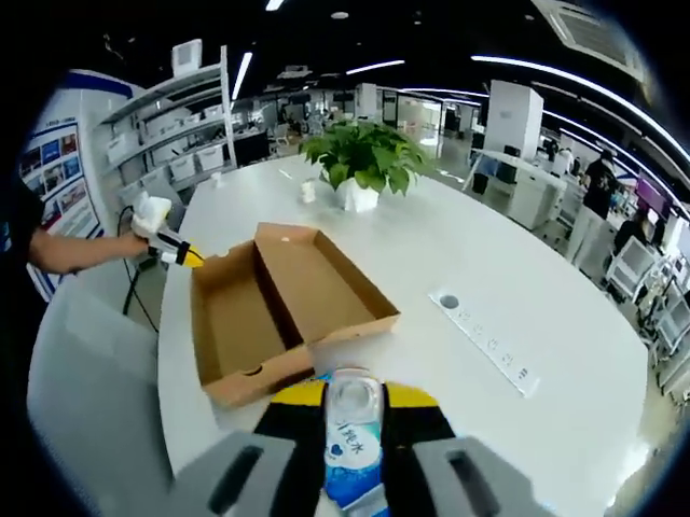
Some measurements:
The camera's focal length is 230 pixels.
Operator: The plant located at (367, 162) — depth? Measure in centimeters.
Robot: 58.0 cm.
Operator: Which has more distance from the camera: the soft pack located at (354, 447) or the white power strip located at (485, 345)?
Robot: The white power strip.
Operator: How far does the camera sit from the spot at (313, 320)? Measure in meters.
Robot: 0.315 m.
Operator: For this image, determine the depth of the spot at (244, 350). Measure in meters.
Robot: 0.346 m.
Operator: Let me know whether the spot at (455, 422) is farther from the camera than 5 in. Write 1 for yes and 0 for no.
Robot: 1
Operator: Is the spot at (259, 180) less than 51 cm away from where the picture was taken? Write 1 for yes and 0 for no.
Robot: 0
